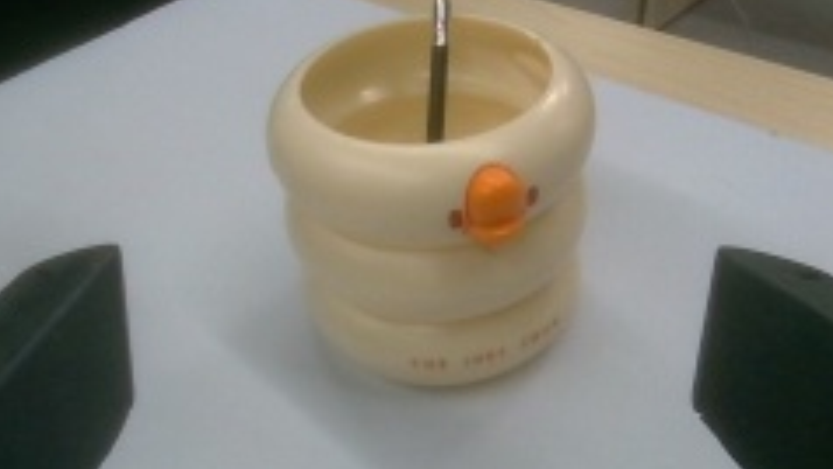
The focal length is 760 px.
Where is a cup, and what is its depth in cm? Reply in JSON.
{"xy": [432, 225], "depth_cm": 21.0}
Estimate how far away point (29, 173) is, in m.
0.410
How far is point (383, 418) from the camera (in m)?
0.260
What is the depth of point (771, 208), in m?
0.314
